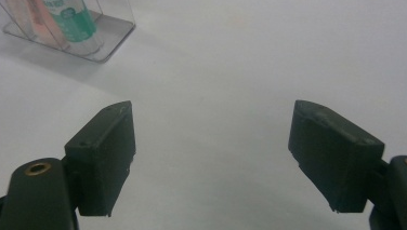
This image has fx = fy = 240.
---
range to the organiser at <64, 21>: 17.0 centimeters
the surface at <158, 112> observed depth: 17.4 centimeters
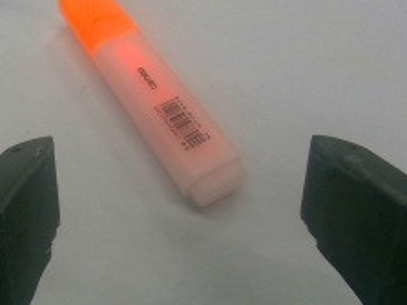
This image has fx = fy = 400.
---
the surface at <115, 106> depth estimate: 16.7 centimeters
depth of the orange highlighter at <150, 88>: 15.3 centimeters
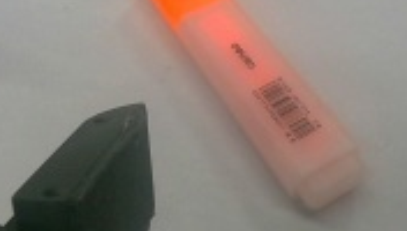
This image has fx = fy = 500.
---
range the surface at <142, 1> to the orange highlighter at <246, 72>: 7.0 centimeters
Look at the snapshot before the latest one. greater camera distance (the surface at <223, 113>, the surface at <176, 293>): The surface at <223, 113>
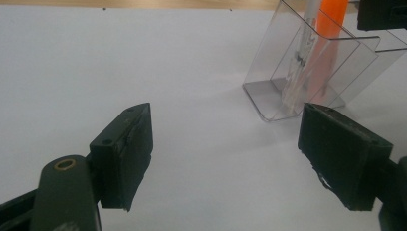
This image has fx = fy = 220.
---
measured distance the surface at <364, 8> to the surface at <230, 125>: 14.3 centimeters
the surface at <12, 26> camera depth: 24.6 centimeters
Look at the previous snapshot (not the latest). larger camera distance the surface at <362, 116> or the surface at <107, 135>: The surface at <362, 116>
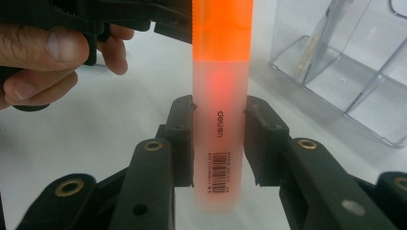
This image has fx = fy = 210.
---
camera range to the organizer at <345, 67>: 14.8 centimeters
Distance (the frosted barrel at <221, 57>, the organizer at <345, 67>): 12.1 centimeters
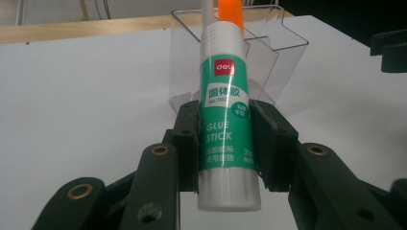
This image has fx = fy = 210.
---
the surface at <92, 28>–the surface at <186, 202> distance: 36.8 centimeters
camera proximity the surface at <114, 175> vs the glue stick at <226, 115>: The glue stick at <226, 115>
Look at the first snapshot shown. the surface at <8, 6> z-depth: 18.3 centimeters
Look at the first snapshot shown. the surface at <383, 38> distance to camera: 21.3 centimeters
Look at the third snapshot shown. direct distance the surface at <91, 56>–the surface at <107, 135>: 11.0 centimeters
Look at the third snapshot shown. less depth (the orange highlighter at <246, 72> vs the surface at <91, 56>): The orange highlighter at <246, 72>
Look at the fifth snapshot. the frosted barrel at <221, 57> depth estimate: 7.6 centimeters
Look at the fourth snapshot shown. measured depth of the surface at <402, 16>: 15.3 centimeters
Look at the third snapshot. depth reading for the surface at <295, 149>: 14.3 centimeters
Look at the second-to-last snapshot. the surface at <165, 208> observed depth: 4.7 centimeters
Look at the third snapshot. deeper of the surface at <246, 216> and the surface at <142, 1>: The surface at <142, 1>
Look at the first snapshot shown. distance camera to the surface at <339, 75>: 19.0 centimeters
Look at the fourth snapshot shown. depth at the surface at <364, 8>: 16.2 centimeters
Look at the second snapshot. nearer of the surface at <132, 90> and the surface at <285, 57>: The surface at <132, 90>
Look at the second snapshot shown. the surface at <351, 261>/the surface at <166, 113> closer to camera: The surface at <351, 261>
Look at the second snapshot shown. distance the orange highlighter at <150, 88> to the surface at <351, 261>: 9.7 centimeters
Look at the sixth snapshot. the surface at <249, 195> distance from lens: 7.3 centimeters
